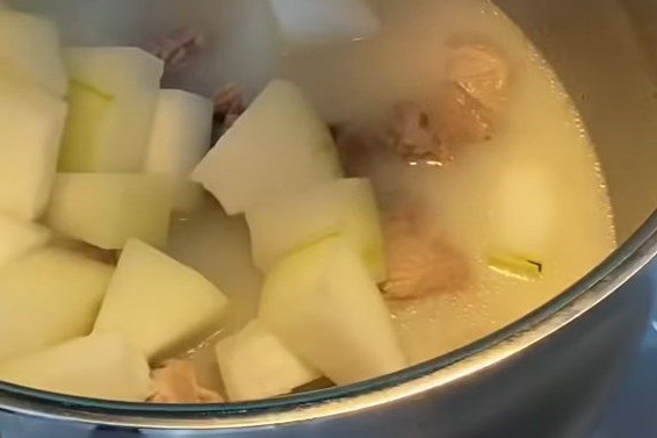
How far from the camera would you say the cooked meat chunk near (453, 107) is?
approximately 52.8 cm
